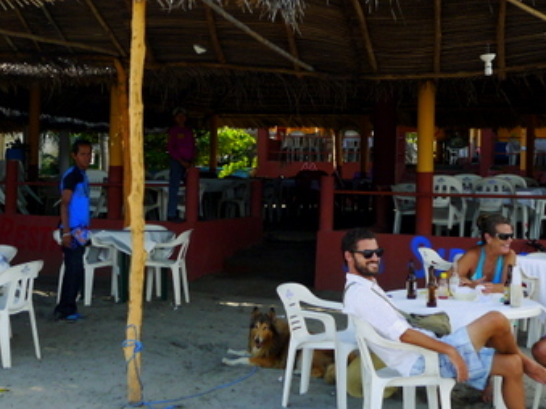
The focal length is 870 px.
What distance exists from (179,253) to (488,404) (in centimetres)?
383

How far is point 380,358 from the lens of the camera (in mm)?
4623

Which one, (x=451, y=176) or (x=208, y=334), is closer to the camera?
(x=208, y=334)

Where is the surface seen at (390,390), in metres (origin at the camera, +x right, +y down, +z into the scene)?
(0.70, 1.11, 5.22)

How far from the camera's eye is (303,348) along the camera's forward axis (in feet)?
17.7

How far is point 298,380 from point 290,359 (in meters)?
0.55

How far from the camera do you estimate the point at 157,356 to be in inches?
249

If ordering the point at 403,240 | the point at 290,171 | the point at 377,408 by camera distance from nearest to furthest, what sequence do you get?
the point at 377,408 < the point at 403,240 < the point at 290,171

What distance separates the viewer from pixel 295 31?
7.62m

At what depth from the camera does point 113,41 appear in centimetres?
824

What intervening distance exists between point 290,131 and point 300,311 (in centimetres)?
1844

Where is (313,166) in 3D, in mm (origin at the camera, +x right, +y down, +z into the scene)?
(1017, -959, 21808)

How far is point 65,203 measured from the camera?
726 centimetres

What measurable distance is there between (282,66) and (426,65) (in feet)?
4.89

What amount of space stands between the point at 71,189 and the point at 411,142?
16430mm

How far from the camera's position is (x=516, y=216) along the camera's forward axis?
9336 millimetres

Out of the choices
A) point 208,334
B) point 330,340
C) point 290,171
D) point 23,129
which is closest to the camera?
point 330,340

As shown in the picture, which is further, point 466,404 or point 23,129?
point 23,129

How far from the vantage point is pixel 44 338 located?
22.5 ft

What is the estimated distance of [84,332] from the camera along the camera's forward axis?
708cm

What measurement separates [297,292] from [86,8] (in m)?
3.86

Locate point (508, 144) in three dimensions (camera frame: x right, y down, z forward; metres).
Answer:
(5.27, -1.36, 19.31)

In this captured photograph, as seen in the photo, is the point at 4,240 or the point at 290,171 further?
the point at 290,171
